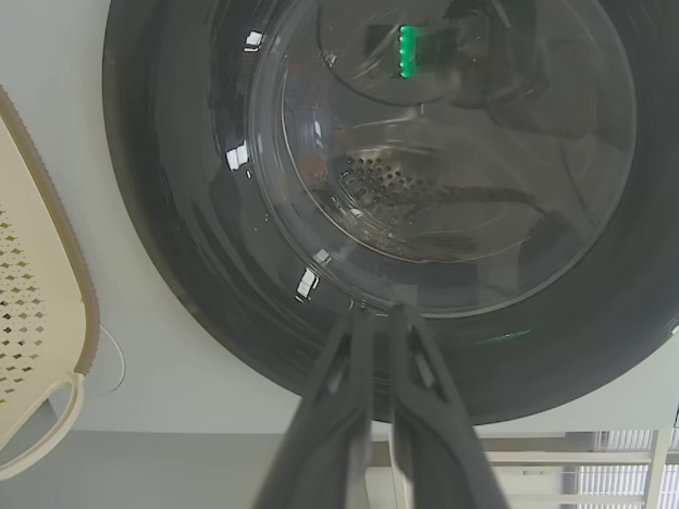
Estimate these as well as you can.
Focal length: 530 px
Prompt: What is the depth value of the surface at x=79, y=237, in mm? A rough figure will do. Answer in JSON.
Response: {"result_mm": 497}

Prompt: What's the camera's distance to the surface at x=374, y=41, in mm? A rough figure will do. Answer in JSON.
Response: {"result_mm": 418}

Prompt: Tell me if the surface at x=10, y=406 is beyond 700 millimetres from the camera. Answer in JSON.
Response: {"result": false}

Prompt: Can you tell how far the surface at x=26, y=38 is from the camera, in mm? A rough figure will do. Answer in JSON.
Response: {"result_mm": 434}

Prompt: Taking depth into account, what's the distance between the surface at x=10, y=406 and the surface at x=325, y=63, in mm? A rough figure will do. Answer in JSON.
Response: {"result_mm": 379}

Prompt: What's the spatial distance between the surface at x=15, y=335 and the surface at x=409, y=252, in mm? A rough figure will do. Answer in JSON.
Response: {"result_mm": 362}

